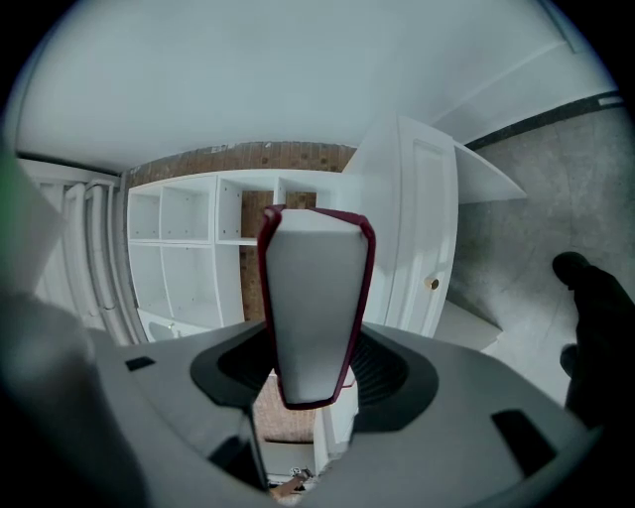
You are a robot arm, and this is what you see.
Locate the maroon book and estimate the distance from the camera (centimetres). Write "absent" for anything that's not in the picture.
310,297, 6 cm
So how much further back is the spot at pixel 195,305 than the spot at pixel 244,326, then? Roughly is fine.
69 cm
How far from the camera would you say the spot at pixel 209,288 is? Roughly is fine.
79 cm
